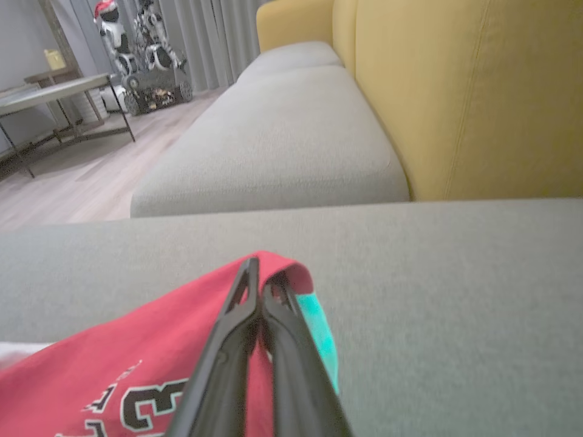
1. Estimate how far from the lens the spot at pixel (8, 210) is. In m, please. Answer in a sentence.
Looking through the camera, the spot at pixel (8, 210) is about 1.448 metres away.
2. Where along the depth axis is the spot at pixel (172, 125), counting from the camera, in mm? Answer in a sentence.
The spot at pixel (172, 125) is at a depth of 2412 millimetres.
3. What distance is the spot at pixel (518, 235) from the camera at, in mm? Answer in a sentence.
The distance between the lens and the spot at pixel (518, 235) is 303 millimetres.
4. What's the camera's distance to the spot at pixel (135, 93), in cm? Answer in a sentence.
In camera coordinates, the spot at pixel (135, 93) has a depth of 292.6 centimetres.
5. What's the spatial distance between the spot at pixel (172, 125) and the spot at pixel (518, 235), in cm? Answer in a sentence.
The direct distance between the spot at pixel (172, 125) and the spot at pixel (518, 235) works out to 254.5 centimetres.
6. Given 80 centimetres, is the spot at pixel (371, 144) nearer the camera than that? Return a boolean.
true
